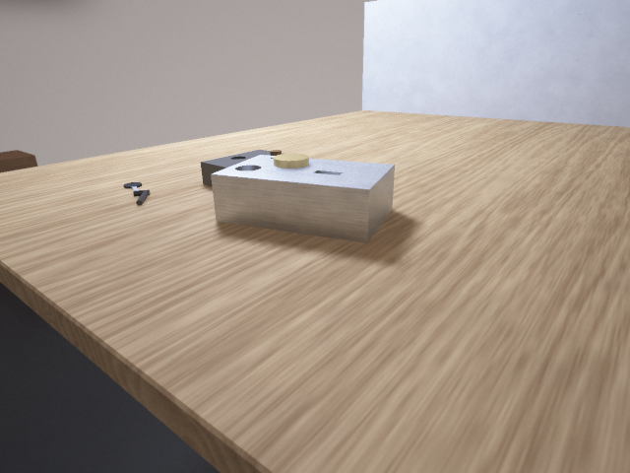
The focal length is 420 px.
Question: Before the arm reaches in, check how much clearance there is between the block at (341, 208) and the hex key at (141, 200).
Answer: 4.8 inches

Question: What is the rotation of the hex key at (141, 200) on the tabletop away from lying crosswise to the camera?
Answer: 80 degrees

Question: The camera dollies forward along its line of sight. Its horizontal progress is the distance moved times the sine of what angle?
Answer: 67 degrees

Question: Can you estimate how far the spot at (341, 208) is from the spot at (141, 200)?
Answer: 10.9 inches

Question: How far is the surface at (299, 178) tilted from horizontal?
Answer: 2 degrees

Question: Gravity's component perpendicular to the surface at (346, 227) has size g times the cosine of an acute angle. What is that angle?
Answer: 90 degrees

